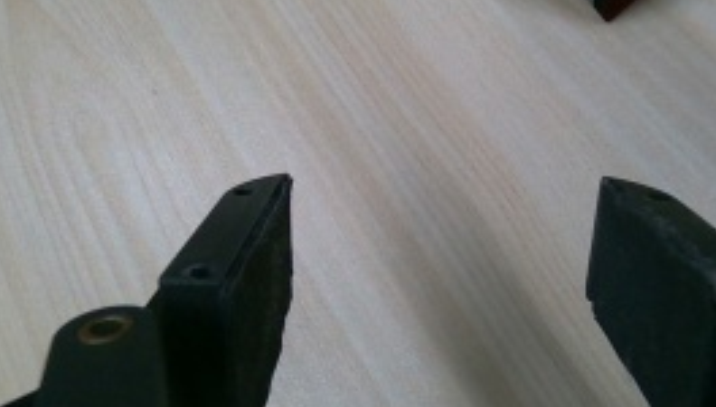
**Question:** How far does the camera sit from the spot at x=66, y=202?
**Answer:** The camera is separated from the spot at x=66, y=202 by 17.5 cm.

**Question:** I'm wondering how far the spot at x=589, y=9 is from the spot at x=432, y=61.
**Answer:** From the spot at x=432, y=61 to the spot at x=589, y=9 it is 4.4 cm.

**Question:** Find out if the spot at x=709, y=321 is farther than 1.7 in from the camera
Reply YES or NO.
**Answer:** YES

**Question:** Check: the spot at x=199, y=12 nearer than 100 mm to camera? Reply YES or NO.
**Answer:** NO

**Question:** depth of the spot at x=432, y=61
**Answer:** From where the picture was taken, the spot at x=432, y=61 is about 15.8 cm away.

